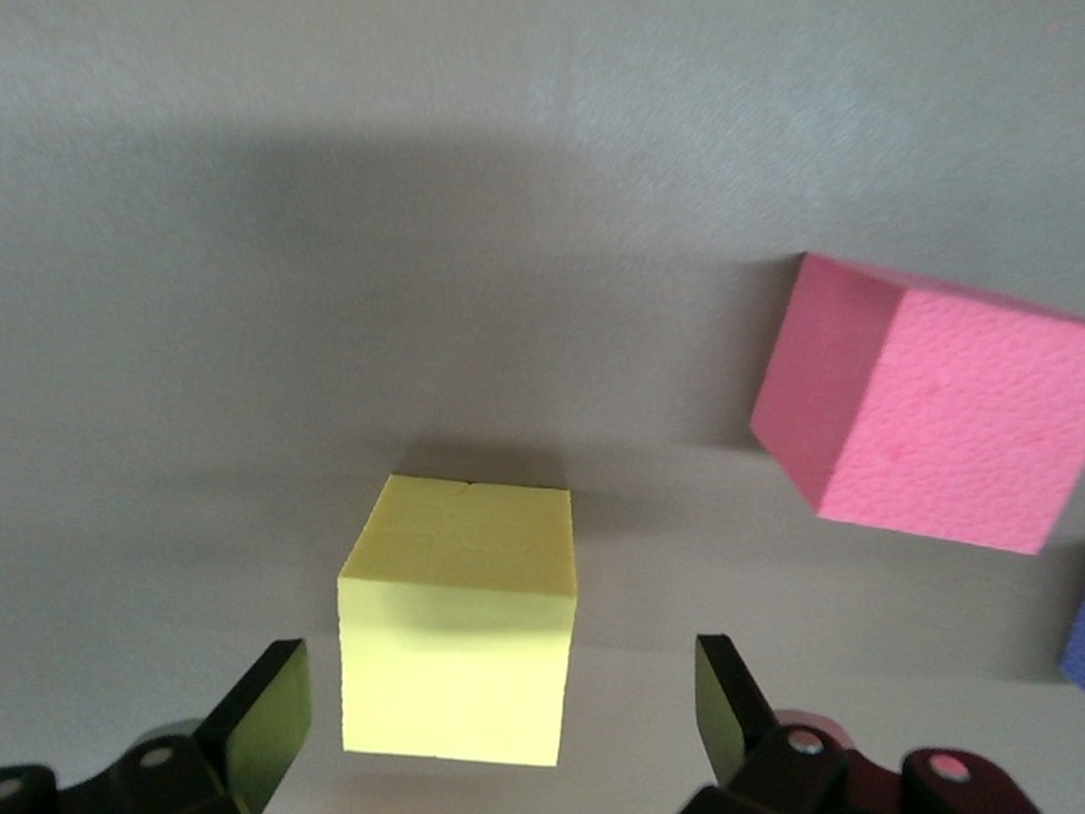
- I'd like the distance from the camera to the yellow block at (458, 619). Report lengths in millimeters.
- ~171 millimeters
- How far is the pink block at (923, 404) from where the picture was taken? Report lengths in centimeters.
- ~15.3 centimeters
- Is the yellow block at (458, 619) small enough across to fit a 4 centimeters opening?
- nope
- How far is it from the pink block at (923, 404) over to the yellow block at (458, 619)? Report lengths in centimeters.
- ~12.6 centimeters
